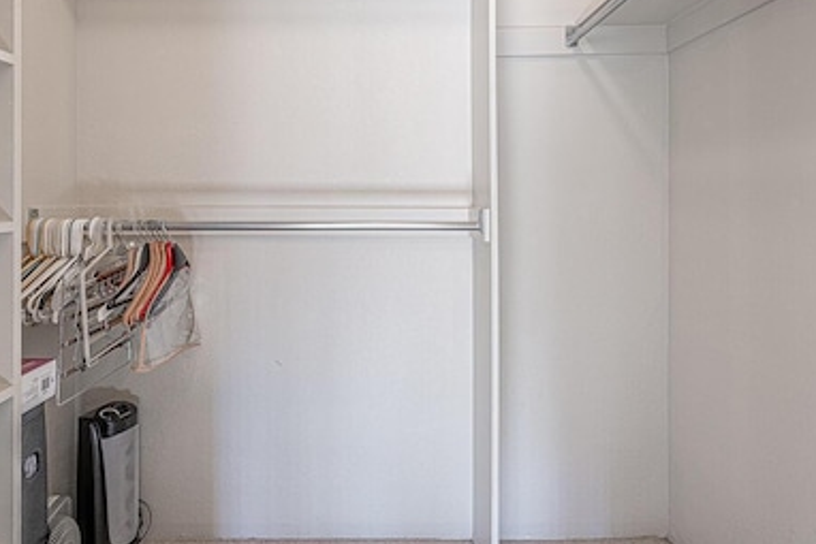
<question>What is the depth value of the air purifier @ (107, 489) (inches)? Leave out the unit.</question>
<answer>85.0</answer>
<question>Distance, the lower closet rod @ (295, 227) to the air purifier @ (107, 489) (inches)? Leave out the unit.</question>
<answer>39.6</answer>
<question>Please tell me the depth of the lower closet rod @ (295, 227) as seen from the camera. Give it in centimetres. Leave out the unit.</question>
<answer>220.0</answer>
